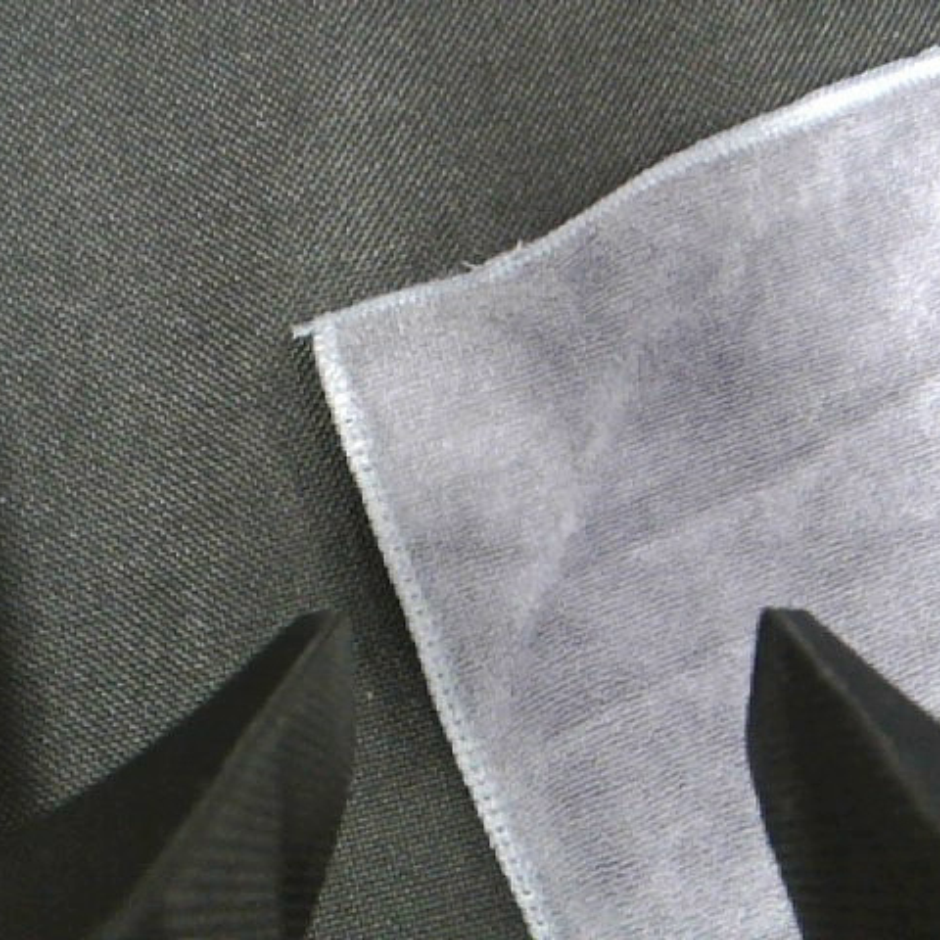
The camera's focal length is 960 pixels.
Side of the towel at (809,433) with respect to the end effector: left or right?
right

How much more must the gripper move forward for its fingers to be level with the towel at (809,433) in cm? Just the number.
9.5

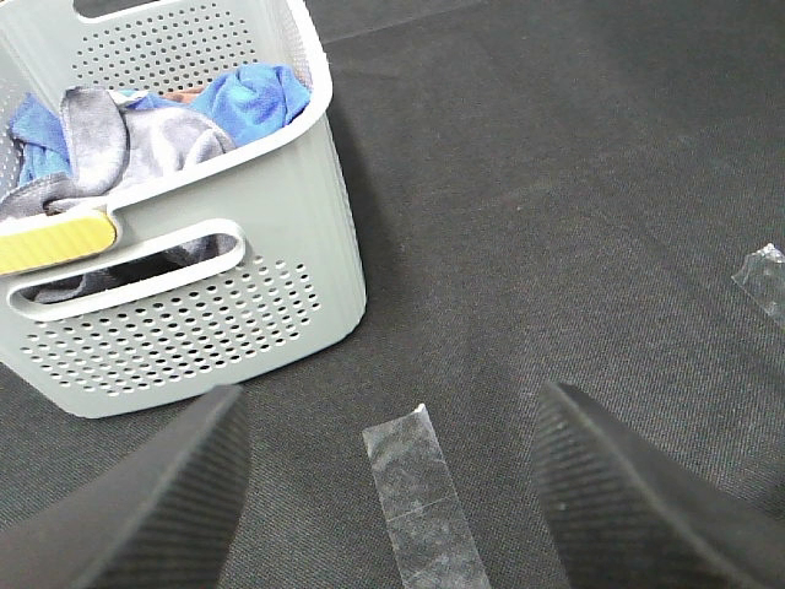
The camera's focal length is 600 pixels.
Side of the greyish-lavender terry towel at (149,140) with respect to the end effector: left or right?
left

How much more must the gripper move forward for its fingers to be level with the grey perforated plastic basket at (222,333) in cm? Just the number.
24.1

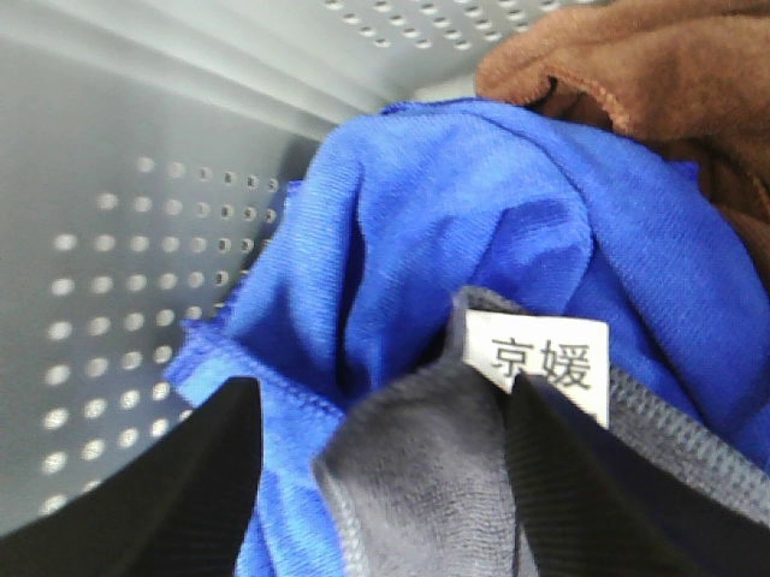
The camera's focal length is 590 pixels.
Side of the bright blue cloth at (483,228) with respect to the end effector: left or right?
right

How much more must the gripper move forward for its fingers to be level with the greyish-lavender towel at (415,475) in cm? Just the number.
0.9

